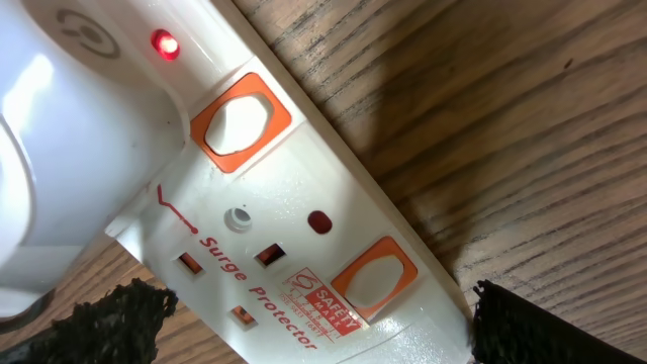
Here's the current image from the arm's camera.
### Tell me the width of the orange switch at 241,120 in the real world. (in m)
Probably around 0.015 meters.

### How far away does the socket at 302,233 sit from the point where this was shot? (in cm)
That's 8.5 centimeters.

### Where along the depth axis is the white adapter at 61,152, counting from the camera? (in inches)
1.9 inches, roughly.

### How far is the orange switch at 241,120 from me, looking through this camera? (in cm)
Close to 7.7 centimeters.

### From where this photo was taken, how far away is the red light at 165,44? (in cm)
Depth: 7.2 centimeters.

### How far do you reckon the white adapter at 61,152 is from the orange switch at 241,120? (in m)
Just about 0.036 meters.

